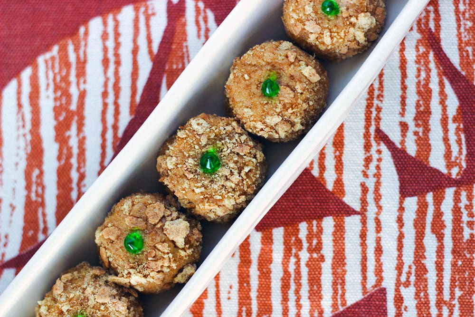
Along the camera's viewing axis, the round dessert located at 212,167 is 26.7 centimeters out.
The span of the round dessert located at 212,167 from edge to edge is 3.6 centimeters.
